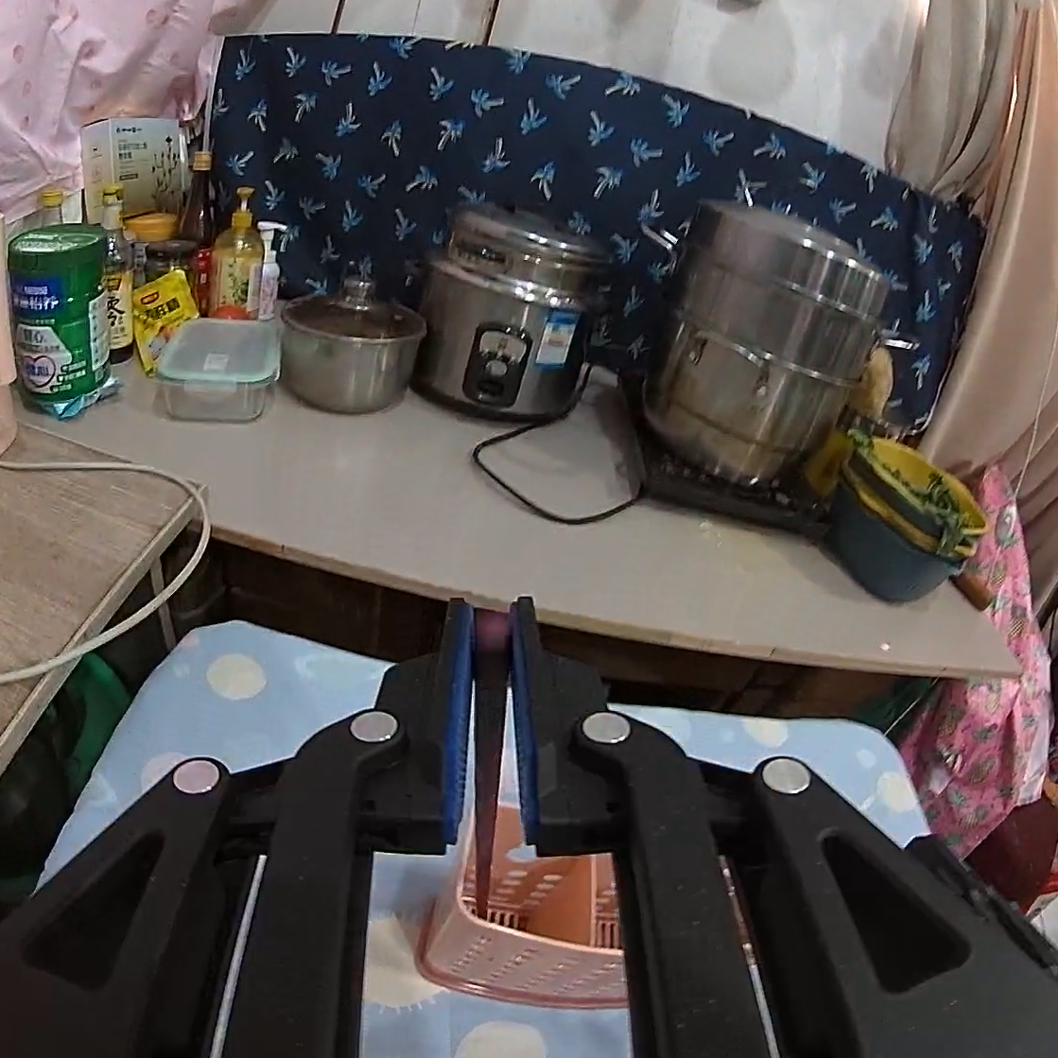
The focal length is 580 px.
The span of the rice cooker from edge to edge is 225 millimeters.
The green tin lies at roughly 484 millimeters from the camera.
The real-world distance between the rice cooker @ (510, 322) and the steel steamer pot @ (765, 351) is approximately 304 millimeters.
Of the steel steamer pot @ (765, 351) and the rice cooker, the more remote from the camera is the rice cooker.
The distance between the lens and the small pot @ (349, 346) is 660 millimeters.
The pink perforated utensil basket is at a depth of 170 millimeters.
